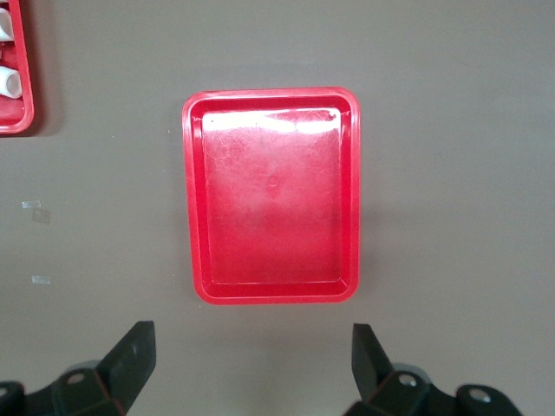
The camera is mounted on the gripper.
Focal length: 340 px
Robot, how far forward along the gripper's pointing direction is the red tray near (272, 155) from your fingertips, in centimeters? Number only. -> 38.3
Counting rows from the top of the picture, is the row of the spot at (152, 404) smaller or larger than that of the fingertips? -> larger
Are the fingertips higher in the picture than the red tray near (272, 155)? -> no
